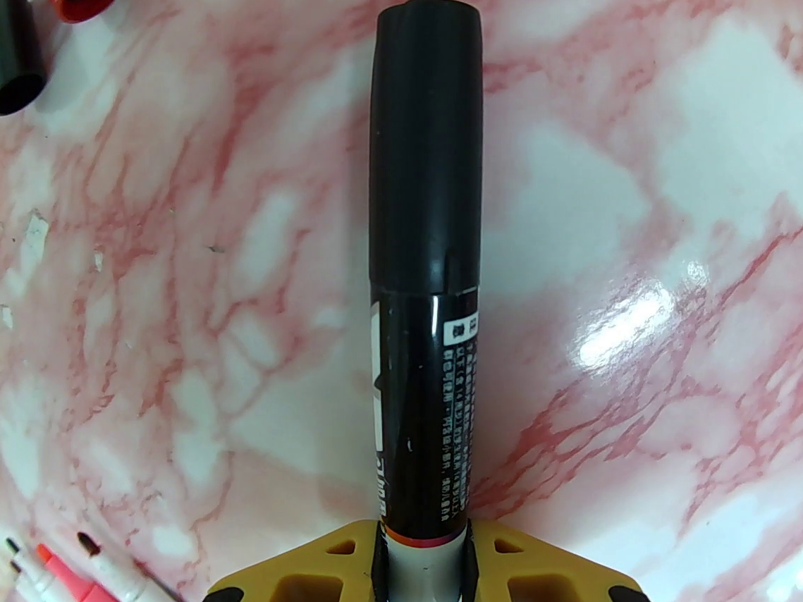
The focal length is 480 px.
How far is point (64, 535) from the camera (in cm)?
11.4
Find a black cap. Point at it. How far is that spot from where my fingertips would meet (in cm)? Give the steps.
Where the fingertips would meet: pixel (397, 523), depth ~ 9.2 cm
Black cap: pixel (427, 62), depth ~ 5.3 cm
Forward = object depth - fingertip depth = 5.3 - 9.2 = -3.9 cm
Right of the fingertips ~ 0.6 cm
Down from the fingertips ~ -7.5 cm
Straight-line distance = sqrt(forward**2 + right**2 + down**2) = sqrt((-3.9)**2 + 0.6**2 + (-7.5)**2) = 8.5 cm
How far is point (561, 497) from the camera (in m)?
0.087
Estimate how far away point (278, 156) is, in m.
0.071
